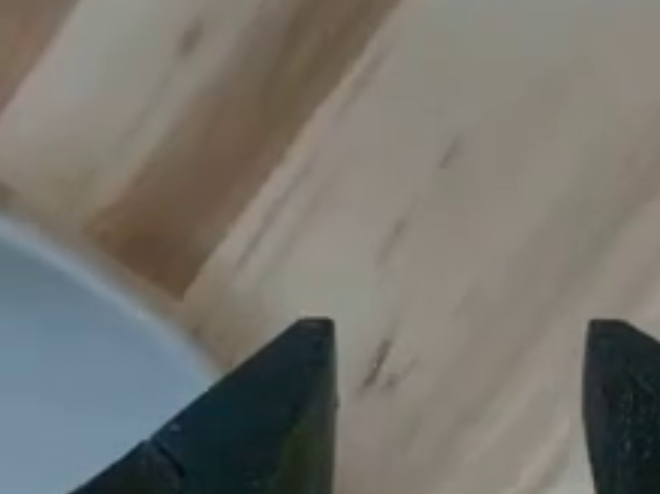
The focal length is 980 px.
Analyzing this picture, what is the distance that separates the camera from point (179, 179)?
175 millimetres

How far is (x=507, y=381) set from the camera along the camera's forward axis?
0.608 feet

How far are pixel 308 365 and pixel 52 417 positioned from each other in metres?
0.107

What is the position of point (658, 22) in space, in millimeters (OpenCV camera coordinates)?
(58, -40, 169)

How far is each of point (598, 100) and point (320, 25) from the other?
51mm

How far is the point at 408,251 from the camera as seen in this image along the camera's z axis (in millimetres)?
179

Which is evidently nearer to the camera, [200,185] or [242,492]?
[242,492]

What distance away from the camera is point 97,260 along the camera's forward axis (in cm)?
17.8

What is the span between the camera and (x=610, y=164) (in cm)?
17.5

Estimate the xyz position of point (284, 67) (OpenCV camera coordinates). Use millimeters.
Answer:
(-8, -31, 170)

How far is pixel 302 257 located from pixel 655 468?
10.2 cm

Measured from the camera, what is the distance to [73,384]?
0.184 metres

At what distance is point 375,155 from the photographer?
0.571 ft

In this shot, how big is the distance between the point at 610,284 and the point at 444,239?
0.033 meters

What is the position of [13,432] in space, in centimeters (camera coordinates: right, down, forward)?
(-5.8, 3.4, 18.6)

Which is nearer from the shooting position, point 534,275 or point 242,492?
point 242,492

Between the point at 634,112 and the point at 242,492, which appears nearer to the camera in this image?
the point at 242,492

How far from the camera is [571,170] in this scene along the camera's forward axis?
175 mm

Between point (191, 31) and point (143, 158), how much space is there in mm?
24

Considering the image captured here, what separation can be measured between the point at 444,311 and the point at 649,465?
3.80 inches

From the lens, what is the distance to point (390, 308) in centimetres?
18.1
